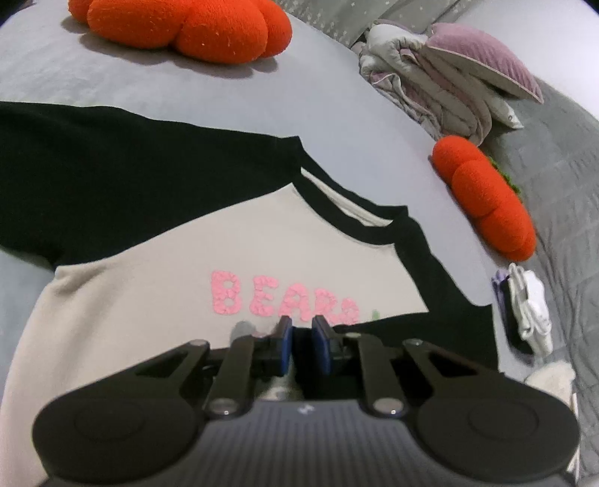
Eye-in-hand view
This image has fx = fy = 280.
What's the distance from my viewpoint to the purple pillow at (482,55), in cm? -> 54.2 cm
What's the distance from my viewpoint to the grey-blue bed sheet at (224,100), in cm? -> 25.6 cm
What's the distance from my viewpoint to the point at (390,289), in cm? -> 25.1 cm
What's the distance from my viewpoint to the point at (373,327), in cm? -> 20.7 cm
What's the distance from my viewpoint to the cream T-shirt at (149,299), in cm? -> 12.7 cm
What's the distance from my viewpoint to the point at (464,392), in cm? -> 5.9 cm
